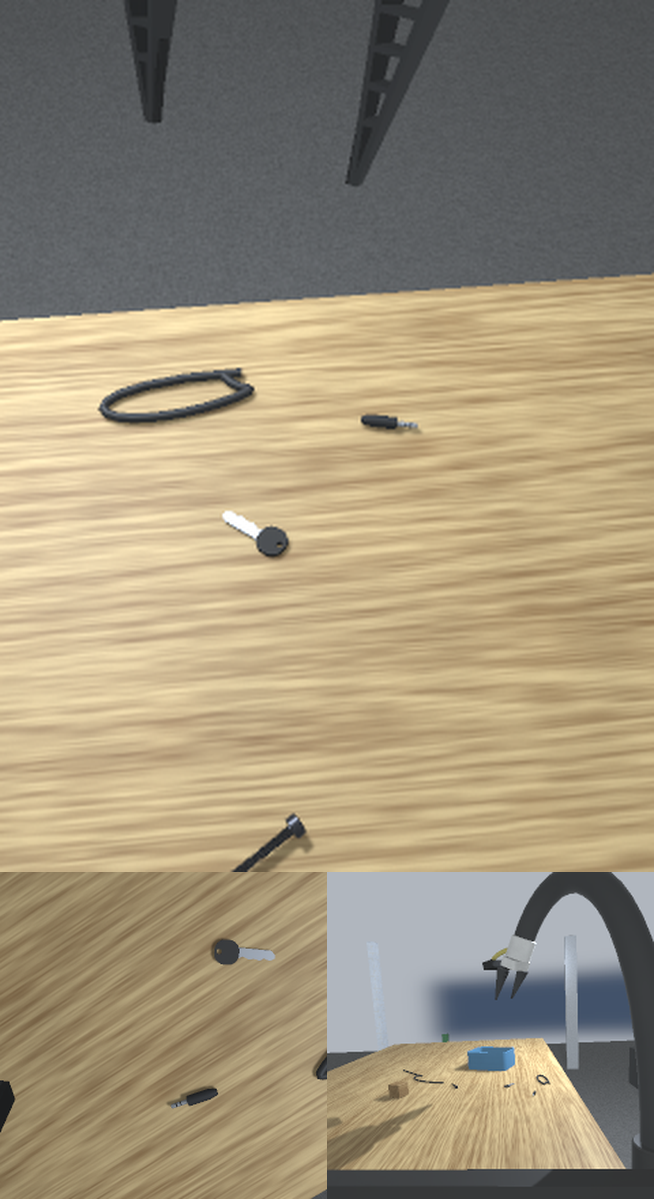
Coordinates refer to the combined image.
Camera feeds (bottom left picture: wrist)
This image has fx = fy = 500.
**How far does the key @ [236, 952] lie from the point of view of this shot?
(a) 202 mm
(b) 670 mm
(c) 111 mm
(d) 368 mm**
d

**Estimate the distance that separates point [227, 1087] and the plug @ [196, 1097].
(a) 27 mm
(b) 56 mm**
a

**Measure how far the key @ [236, 952] and point [171, 873] are from each other.
(a) 37 mm
(b) 76 mm**
b

**Quick one: depth of point [118, 1035]?
(a) 222 mm
(b) 397 mm**
b

